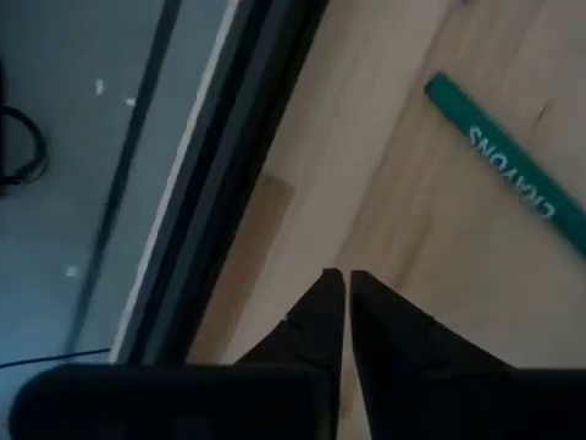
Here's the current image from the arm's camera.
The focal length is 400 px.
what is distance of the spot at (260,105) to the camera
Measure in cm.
It's about 13.6 cm away.
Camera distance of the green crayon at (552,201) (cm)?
Close to 10.1 cm.
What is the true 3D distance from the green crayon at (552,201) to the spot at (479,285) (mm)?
Approximately 31 mm.
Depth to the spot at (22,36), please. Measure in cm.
It's roughly 166.4 cm from the lens.
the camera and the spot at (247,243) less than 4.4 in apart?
no
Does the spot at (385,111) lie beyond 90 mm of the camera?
yes
